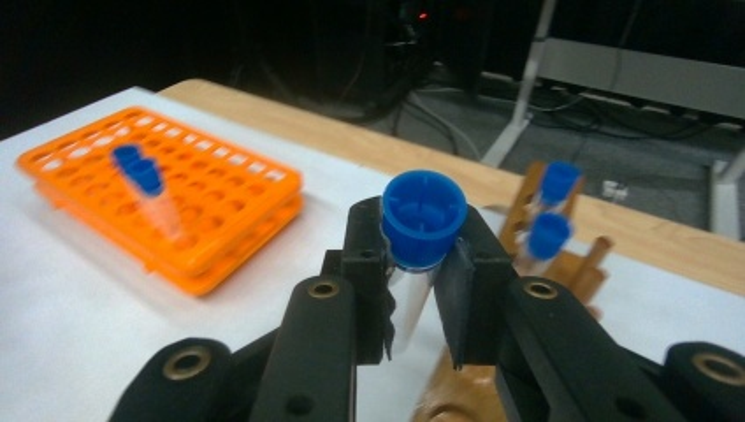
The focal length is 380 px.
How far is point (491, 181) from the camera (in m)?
0.424
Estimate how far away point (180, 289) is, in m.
0.274
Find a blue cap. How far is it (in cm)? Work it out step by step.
Location: (426, 208)
Endpoints: (424, 171), (424, 268)
Span in pixels = 268 - 171 = 97 px
Real span ≈ 2.2 cm
Distance = focal length · real span / span in pixels = 380 · 2.2 / 97 = 8.6 cm
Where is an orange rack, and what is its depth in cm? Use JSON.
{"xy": [234, 190], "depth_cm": 30.4}
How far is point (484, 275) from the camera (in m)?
0.075
